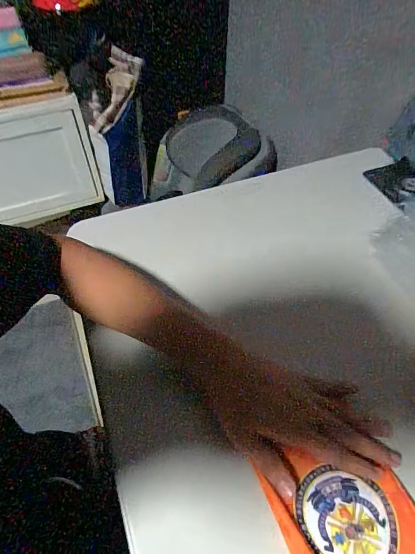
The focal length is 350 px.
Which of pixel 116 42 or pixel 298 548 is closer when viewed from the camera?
pixel 298 548

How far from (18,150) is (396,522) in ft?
4.094

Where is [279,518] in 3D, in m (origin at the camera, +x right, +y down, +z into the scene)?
(0.063, 0.213, 0.290)

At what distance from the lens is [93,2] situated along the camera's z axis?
102.2cm

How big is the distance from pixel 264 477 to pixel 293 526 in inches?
1.72

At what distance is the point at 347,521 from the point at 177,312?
0.261 m

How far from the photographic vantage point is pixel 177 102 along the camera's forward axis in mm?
1087

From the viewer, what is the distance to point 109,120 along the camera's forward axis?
1050 millimetres

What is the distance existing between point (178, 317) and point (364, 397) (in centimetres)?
22.2

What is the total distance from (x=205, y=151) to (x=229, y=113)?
0.543 feet

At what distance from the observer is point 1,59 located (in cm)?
104.8

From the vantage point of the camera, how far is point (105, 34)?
1059 millimetres

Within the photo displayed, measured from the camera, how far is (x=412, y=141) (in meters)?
0.572

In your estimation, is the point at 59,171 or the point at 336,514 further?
the point at 59,171

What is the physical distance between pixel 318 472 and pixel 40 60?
126.8cm

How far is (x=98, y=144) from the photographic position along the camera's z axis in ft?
3.707

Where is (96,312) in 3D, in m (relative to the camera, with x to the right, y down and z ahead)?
(-0.131, 0.043, 0.401)

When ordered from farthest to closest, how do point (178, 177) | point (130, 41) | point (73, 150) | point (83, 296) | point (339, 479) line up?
point (178, 177), point (73, 150), point (130, 41), point (83, 296), point (339, 479)

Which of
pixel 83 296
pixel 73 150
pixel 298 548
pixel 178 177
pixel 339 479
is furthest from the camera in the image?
pixel 178 177

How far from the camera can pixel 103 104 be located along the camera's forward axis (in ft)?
3.517

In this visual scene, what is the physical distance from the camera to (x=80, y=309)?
1.308ft

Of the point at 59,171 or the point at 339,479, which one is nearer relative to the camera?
the point at 339,479

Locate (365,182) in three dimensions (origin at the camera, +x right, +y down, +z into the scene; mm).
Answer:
(271, -160, 637)
